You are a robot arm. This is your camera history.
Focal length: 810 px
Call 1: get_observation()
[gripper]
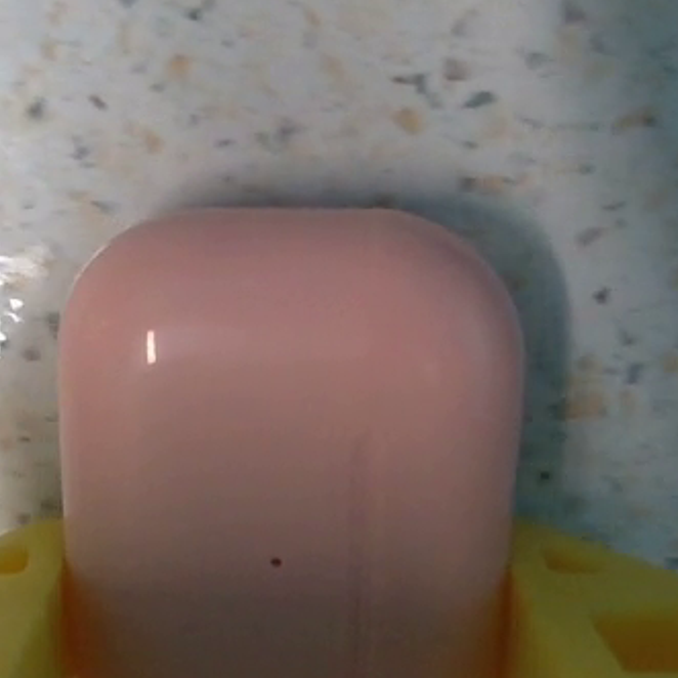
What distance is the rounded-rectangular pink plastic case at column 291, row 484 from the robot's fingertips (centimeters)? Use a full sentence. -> The gap from the gripper tips to the rounded-rectangular pink plastic case at column 291, row 484 is around 2.7 cm.
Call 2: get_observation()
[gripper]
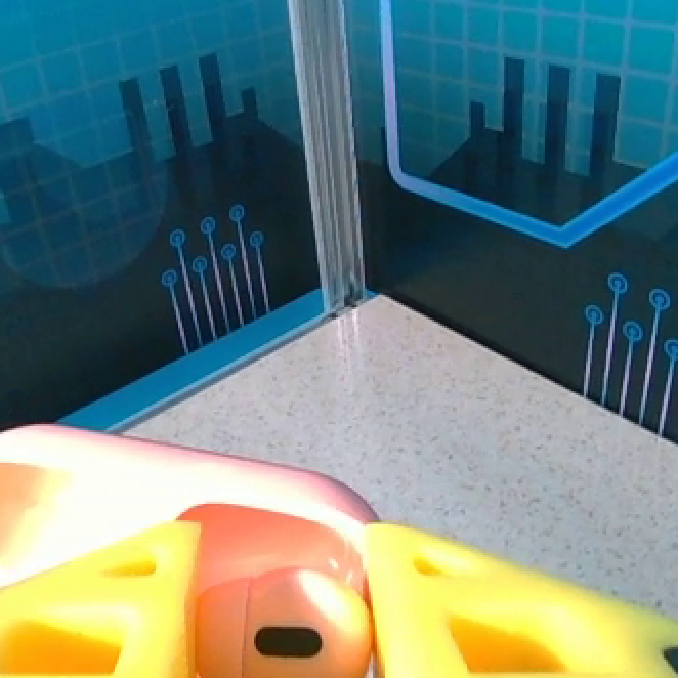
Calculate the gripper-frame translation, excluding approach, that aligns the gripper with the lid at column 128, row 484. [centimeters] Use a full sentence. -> In the wrist camera view, aligning the jaws with the lid at column 128, row 484 takes a move of 2.0 cm to the left and 0.3 cm up.
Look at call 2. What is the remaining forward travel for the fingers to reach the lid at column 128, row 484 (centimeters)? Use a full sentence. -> Measured along the approach axis, the fingertips are short of the lid at column 128, row 484 by 1.0 cm.
